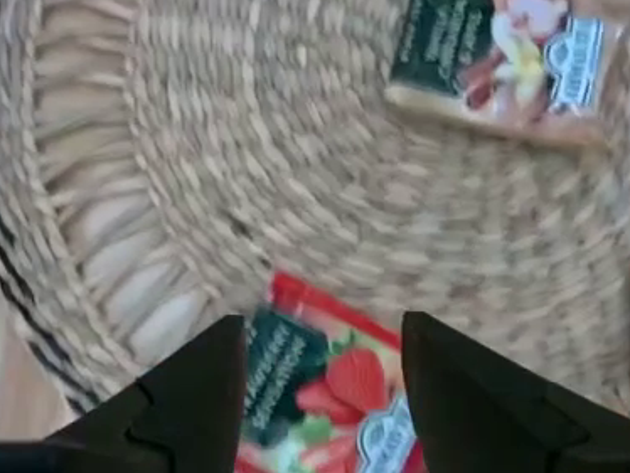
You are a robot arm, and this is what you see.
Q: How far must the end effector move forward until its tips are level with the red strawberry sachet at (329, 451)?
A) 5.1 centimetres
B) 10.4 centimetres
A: A
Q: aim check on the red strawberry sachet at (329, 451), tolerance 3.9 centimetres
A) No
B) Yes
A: A
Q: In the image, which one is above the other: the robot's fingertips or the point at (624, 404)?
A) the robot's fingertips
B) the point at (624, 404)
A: A
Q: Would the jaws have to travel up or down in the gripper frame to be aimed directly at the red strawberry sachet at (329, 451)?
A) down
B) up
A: A
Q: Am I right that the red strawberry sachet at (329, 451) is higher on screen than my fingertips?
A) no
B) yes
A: A
